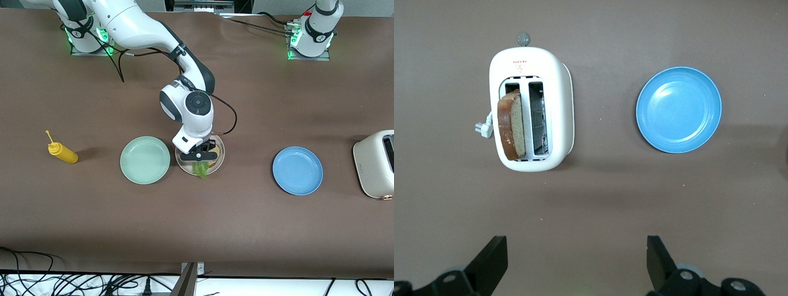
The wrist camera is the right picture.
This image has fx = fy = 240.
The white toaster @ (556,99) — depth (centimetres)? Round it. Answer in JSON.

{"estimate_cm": 42}

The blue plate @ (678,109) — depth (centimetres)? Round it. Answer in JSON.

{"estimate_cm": 57}

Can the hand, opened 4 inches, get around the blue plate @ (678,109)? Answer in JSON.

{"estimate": false}

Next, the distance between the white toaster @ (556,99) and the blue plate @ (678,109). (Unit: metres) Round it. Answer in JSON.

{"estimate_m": 0.31}

